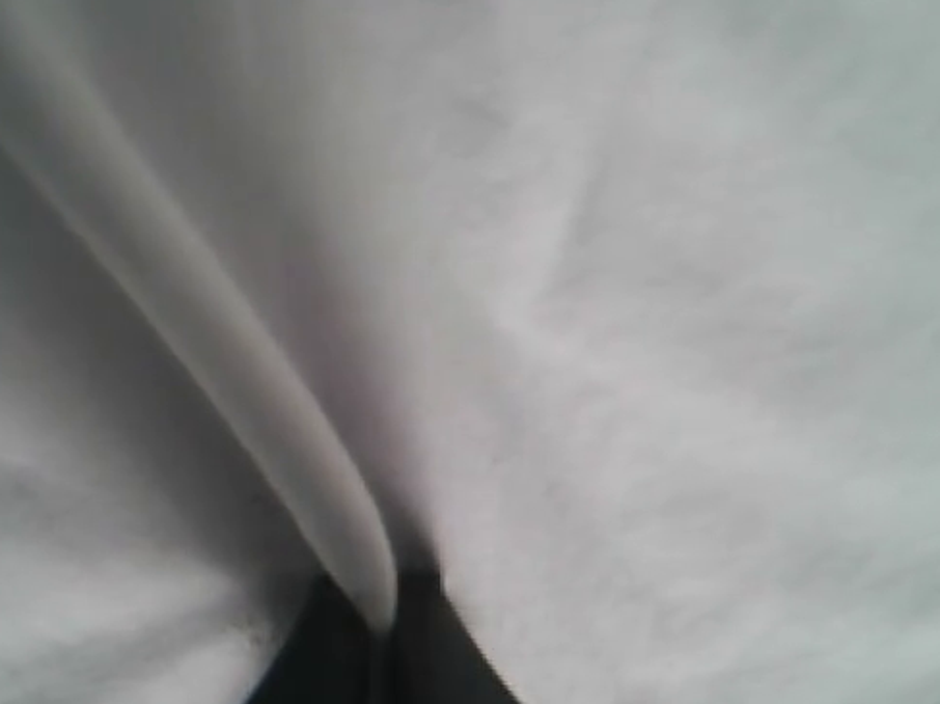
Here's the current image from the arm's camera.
Input: Quick sanity check: is the white t-shirt at column 597, row 243 closer than 5 in to the end effector tips?
Output: Yes.
